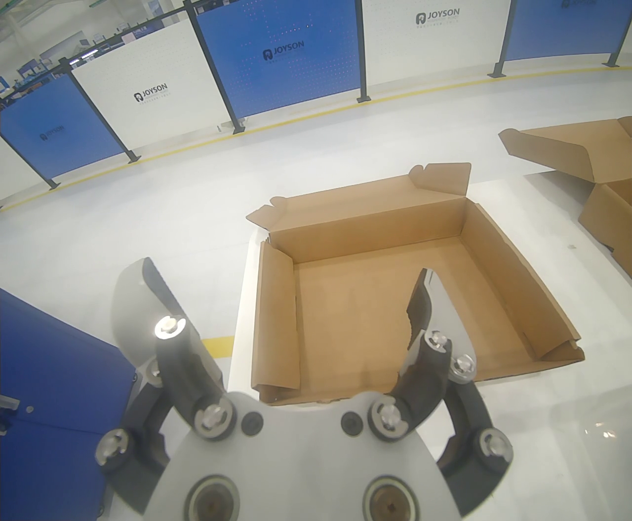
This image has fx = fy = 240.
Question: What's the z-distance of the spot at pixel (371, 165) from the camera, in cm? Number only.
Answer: 176.9

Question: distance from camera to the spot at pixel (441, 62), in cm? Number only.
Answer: 224.3

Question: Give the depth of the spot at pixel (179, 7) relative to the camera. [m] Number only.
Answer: 1.806

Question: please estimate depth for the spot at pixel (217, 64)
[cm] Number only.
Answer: 216.6

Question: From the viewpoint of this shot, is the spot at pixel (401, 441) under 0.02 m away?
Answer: No.

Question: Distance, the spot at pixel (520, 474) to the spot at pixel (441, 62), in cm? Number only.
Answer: 322.4

